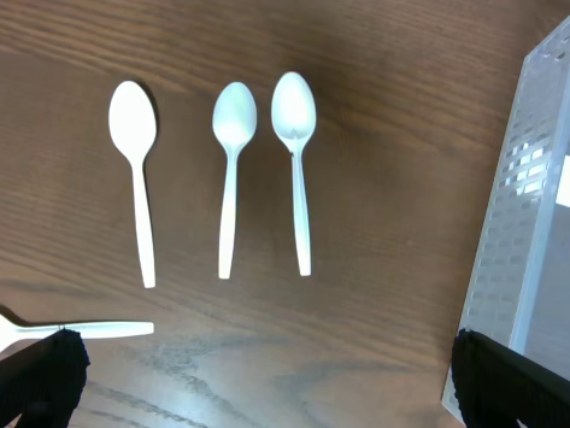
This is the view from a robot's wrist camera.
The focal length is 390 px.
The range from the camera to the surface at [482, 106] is 14 in.
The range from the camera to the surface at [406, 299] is 13 in.
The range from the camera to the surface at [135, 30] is 13 in.
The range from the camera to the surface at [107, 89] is 13 in.
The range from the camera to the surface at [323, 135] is 13 in.
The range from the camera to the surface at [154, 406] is 12 in.
